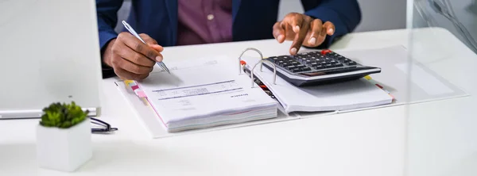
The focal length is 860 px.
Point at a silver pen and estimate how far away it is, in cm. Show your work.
Pixel: (140, 39)
Opposite edges: (122, 21), (169, 73)
Size in pixels = sqrt((169 - 122)^2 + (73 - 21)^2) = 70 px
Actual size ≈ 11.9 cm
Depth = focal length * actual size / size in pixels = 860 * 11.9 / 70 = 146.2 cm
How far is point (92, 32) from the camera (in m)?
1.30
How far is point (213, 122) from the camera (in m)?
1.31
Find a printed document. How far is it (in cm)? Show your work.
Pixel: (206, 94)
Opposite edges: (141, 88), (276, 102)
Size in pixels = sqrt((276 - 141)^2 + (102 - 88)^2) = 136 px
Actual size ≈ 21.6 cm
Depth = focal length * actual size / size in pixels = 860 * 21.6 / 136 = 136.6 cm
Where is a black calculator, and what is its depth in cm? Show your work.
Pixel: (318, 68)
Opposite edges: (263, 65), (380, 70)
Size in pixels = sqrt((380 - 263)^2 + (70 - 65)^2) = 117 px
Actual size ≈ 19.4 cm
Depth = focal length * actual size / size in pixels = 860 * 19.4 / 117 = 142.6 cm
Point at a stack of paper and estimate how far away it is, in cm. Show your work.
Pixel: (322, 93)
Opposite edges: (246, 66), (390, 102)
Size in pixels = sqrt((390 - 246)^2 + (102 - 66)^2) = 148 px
Actual size ≈ 24.2 cm
Depth = focal length * actual size / size in pixels = 860 * 24.2 / 148 = 140.6 cm
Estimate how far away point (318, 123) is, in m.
1.32
